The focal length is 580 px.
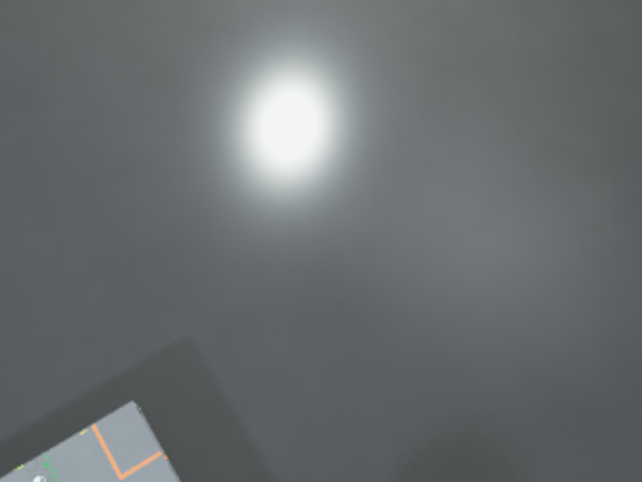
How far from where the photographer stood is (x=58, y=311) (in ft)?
1.185

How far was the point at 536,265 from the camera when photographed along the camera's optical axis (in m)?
0.430

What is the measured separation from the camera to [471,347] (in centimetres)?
39.6

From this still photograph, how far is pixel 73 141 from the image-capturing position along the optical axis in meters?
0.413

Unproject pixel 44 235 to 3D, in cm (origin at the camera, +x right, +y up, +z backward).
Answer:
(-18.6, 0.4, -38.1)

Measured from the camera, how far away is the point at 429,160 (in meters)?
0.453

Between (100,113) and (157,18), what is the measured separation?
100 millimetres

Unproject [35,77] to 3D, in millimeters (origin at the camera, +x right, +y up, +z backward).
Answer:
(-214, 123, -430)

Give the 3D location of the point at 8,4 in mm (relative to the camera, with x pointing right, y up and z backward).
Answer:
(-245, 185, -453)

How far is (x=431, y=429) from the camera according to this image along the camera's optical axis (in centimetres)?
36.9

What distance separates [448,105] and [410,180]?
0.255 feet

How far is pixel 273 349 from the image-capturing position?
1.226 ft

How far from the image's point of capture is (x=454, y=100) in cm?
48.1

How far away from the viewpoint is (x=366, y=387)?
373 millimetres
